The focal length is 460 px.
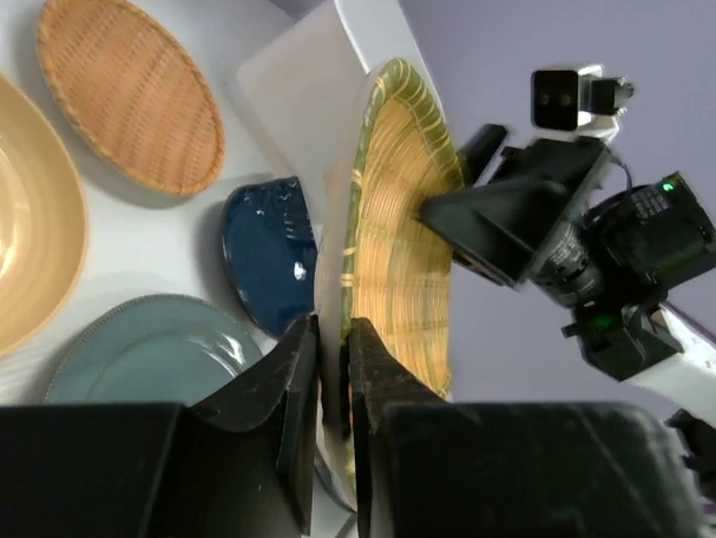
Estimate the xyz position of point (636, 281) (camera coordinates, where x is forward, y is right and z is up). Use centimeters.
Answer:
(33.9, 20.5, -0.9)

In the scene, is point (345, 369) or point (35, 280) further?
point (35, 280)

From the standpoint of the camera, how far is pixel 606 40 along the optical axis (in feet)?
2.44

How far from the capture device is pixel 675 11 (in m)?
0.70

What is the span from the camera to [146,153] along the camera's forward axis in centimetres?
38.1

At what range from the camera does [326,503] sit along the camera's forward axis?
474mm

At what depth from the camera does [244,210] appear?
1.499 ft

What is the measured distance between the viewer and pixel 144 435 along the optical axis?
3.3cm

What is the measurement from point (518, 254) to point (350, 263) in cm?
17.6

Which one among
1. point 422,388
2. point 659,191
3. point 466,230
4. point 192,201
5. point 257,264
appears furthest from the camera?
point 257,264

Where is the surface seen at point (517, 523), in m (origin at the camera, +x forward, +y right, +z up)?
(0.029, 0.010, -0.016)

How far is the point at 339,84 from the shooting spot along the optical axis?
474 mm

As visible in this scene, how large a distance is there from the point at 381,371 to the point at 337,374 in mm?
29

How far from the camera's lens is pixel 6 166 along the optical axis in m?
0.28

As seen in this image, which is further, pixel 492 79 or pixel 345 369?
pixel 492 79

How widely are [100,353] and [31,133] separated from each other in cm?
14.7

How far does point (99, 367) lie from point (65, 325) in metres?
0.04
